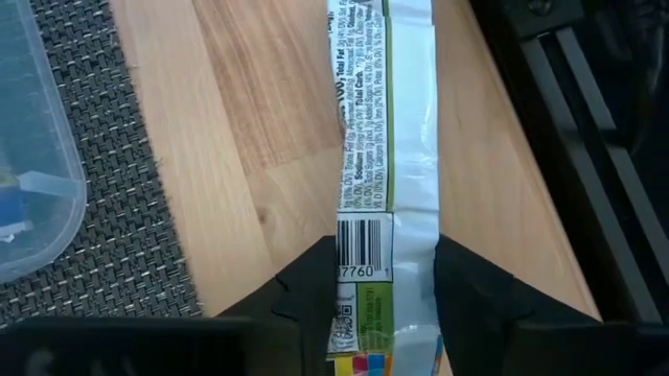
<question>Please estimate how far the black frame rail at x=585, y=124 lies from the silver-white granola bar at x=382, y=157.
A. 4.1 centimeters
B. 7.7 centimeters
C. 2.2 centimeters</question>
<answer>B</answer>
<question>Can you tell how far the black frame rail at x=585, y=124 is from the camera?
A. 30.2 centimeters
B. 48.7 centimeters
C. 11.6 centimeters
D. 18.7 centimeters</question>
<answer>C</answer>
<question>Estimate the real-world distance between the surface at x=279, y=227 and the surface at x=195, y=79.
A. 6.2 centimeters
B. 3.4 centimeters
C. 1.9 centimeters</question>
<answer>A</answer>
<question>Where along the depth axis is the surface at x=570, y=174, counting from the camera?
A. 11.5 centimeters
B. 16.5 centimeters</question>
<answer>A</answer>
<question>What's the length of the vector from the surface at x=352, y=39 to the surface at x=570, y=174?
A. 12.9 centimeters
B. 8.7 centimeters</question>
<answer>B</answer>
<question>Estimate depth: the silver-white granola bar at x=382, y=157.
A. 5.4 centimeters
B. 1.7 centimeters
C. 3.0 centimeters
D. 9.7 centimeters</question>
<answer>D</answer>
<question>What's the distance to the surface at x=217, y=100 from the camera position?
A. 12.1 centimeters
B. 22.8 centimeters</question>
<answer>A</answer>
